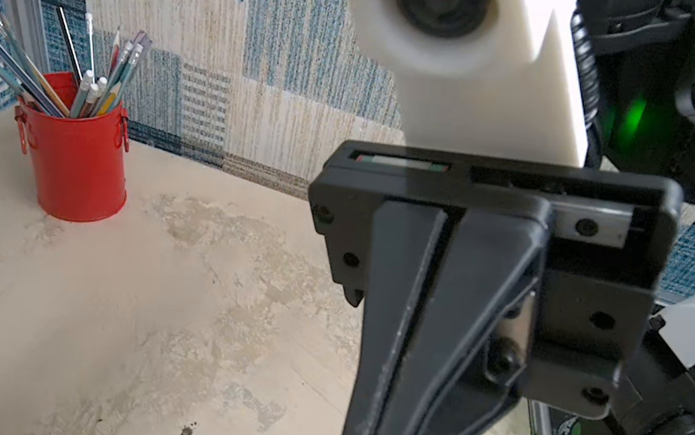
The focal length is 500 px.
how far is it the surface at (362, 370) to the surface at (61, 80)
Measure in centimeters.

Roughly 55 cm.

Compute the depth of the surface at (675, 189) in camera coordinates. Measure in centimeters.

Roughly 13 cm.

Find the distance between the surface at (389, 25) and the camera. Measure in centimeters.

Roughly 11 cm.

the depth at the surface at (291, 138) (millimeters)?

Roughly 719 mm.

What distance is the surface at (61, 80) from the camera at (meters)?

Roughly 0.54 m.

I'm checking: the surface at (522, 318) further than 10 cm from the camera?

Yes.

